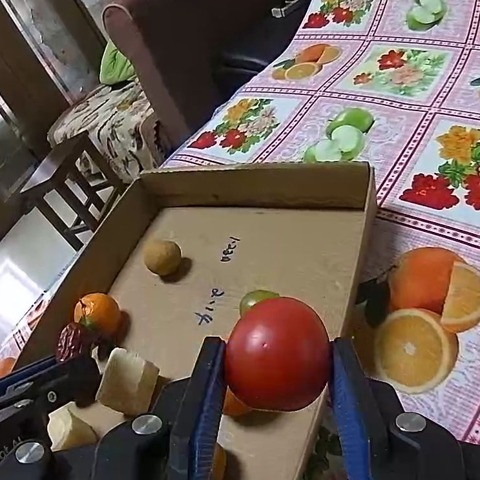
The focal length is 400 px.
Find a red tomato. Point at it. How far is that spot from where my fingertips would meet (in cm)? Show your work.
Where the fingertips would meet: at (278, 356), depth ≈ 12.9 cm
Red tomato: at (276, 354), depth ≈ 10.6 cm
Forward = object depth - fingertip depth = 10.6 - 12.9 = -2.3 cm
Right of the fingertips ≈ -0.1 cm
Down from the fingertips ≈ -0.7 cm
Total distance = √(forward² + right² + down²) = √((-2.3)² + (-0.1)² + (-0.7)²) = 2.4 cm
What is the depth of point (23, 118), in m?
2.512
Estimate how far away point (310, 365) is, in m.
0.107
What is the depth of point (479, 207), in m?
0.232
